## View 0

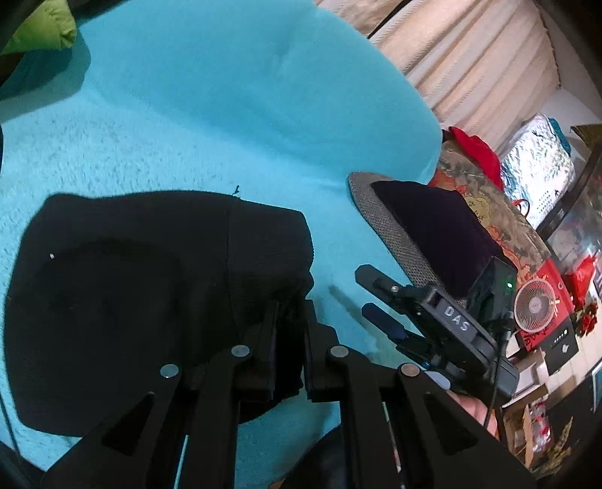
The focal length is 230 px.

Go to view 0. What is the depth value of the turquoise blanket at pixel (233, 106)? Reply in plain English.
The depth is 45.8 centimeters.
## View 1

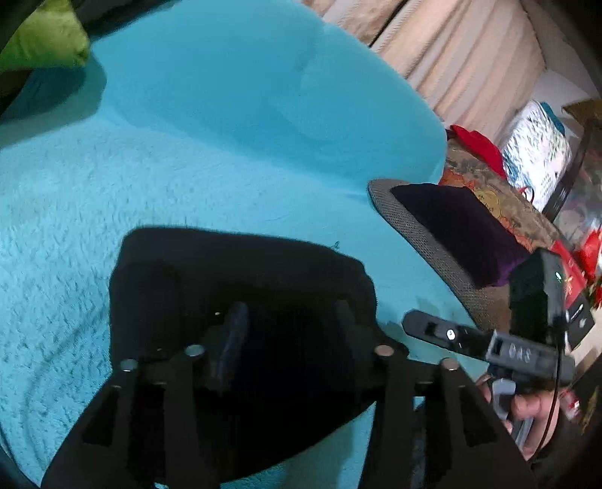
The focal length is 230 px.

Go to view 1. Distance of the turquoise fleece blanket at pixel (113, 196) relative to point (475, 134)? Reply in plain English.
roughly 151.2 centimeters
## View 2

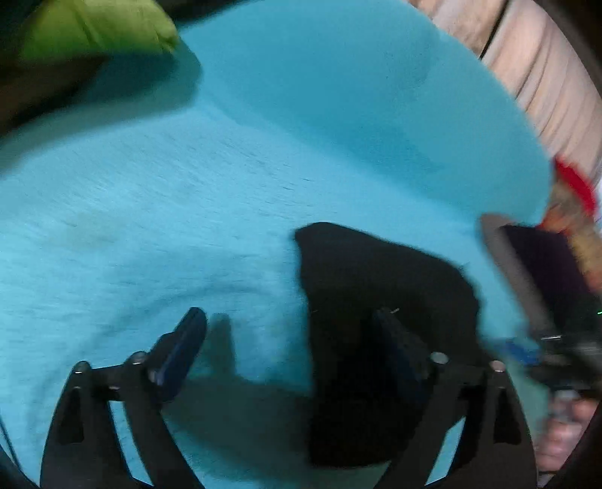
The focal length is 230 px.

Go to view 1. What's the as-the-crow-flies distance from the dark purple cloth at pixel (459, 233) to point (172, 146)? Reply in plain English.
It comes to 70.5 centimeters.
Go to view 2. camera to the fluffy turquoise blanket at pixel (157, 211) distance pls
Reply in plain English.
I'd estimate 17.8 centimeters.
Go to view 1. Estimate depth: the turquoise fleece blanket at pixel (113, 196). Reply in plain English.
Approximately 19.0 centimeters.
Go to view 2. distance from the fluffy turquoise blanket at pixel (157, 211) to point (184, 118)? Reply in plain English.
The distance is about 28.8 centimeters.
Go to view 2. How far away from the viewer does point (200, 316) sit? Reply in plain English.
Point (200, 316) sits about 10.6 centimeters away.
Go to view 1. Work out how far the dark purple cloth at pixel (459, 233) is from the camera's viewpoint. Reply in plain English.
Close to 50.4 centimeters.
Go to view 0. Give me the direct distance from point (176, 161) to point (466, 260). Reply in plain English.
Around 63.7 centimeters, point to point.
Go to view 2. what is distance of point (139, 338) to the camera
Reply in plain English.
Depth: 10.7 centimeters.
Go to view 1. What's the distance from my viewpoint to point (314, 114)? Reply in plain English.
Point (314, 114) sits about 53.8 centimeters away.
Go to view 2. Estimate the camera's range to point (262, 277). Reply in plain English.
About 17.3 centimeters from the camera.
